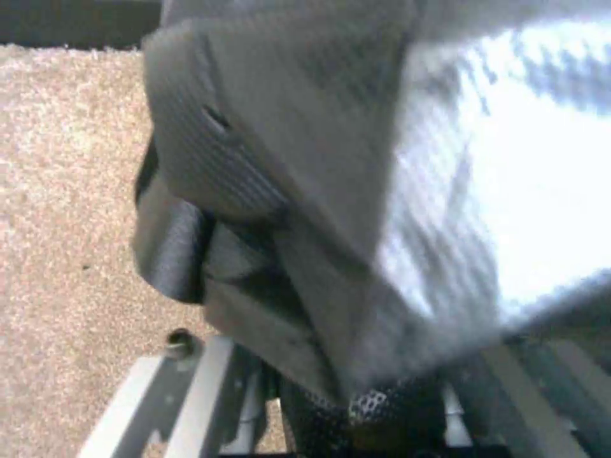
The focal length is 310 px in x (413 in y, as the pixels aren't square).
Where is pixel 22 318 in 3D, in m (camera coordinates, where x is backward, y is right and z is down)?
(-0.272, -0.252, 0.057)

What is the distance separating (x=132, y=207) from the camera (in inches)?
12.55

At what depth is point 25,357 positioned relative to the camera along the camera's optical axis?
26.7 cm

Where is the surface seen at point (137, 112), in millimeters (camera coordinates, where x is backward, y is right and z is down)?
(-344, -189, -100)

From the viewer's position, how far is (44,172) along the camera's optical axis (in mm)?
308

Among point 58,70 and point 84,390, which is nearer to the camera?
point 84,390

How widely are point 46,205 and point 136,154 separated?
3.51 inches

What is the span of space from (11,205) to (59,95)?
0.327 feet

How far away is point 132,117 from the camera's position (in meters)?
0.341

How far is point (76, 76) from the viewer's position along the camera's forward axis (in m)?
0.339

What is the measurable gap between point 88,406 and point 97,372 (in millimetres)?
21

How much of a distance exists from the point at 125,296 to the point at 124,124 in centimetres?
14.4

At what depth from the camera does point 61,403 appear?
10.43 inches

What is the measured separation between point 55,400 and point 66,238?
0.110 meters

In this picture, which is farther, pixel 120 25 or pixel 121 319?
pixel 120 25

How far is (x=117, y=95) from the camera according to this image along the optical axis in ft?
1.129

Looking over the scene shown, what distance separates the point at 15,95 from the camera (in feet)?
1.051

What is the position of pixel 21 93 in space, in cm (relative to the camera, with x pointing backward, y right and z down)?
(-32.2, -29.9, -10.9)

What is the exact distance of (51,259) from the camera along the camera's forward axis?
0.289 meters

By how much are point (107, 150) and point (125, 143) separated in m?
0.018
